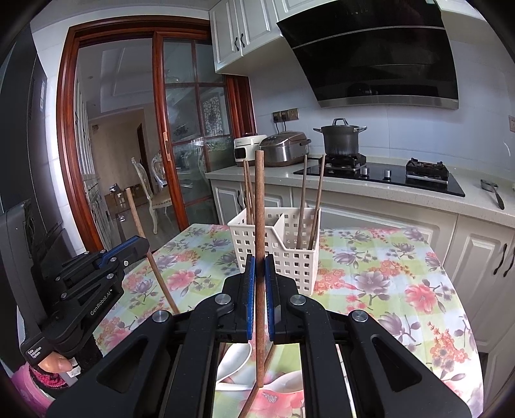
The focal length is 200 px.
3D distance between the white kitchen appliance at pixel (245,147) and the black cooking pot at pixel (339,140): 71.4 centimeters
